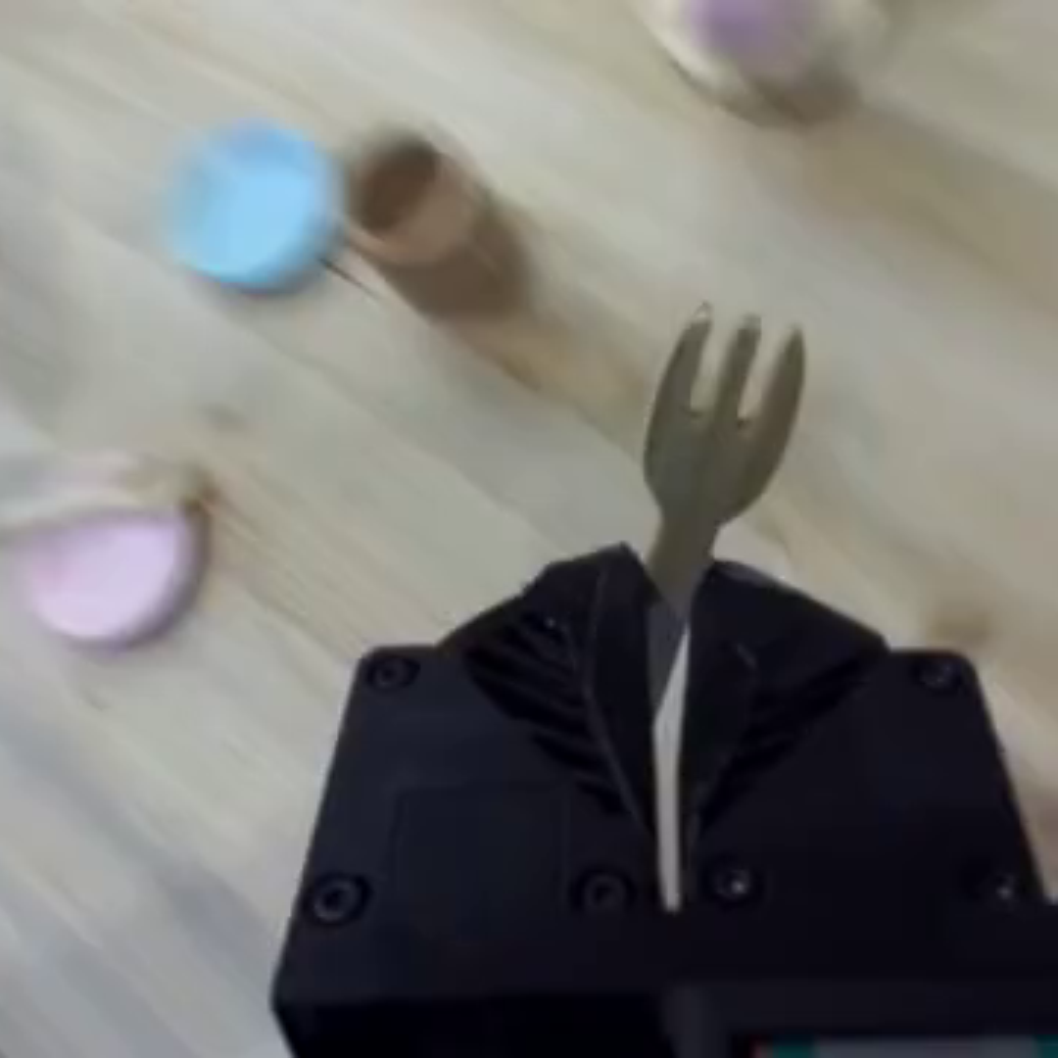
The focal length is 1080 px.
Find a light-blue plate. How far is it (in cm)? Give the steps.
Pixel: (254, 207)
Edge pixels: (232, 286), (284, 129)
Size in pixels = sqrt((284 - 232)^2 + (286 - 129)^2) = 165 px
Actual size: about 7.8 cm
Depth = focal length * actual size / size in pixels = 1080 * 7.8 / 165 = 51.1 cm
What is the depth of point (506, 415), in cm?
45.3
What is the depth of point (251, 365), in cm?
48.0
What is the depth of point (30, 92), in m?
0.539
